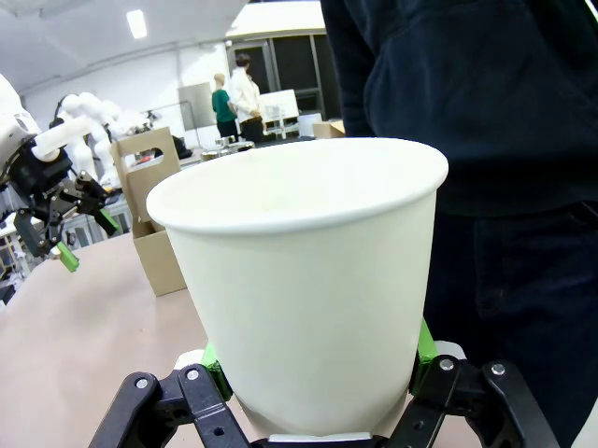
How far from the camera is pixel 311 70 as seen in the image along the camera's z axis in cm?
587.4

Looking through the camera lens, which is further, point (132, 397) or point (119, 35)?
point (119, 35)

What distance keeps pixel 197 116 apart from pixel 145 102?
1.003 metres

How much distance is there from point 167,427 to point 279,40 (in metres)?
6.550

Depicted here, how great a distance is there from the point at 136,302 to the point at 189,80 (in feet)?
19.336

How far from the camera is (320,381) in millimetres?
83

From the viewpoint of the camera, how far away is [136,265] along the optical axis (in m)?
0.570

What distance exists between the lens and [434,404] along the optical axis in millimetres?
80

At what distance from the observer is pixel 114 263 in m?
0.598

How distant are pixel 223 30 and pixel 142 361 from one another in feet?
19.013

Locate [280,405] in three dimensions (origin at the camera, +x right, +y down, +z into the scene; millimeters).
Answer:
(-5, 51, 91)

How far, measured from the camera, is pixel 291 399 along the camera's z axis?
88 mm

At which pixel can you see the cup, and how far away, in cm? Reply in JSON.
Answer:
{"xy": [299, 271], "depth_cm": 6.7}

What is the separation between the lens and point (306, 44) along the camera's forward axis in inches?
224.89

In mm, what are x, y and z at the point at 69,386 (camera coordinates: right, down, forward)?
(-252, 170, 284)

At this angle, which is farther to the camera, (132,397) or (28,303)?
(28,303)

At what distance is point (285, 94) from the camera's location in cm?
483.5

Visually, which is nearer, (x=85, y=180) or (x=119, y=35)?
(x=85, y=180)
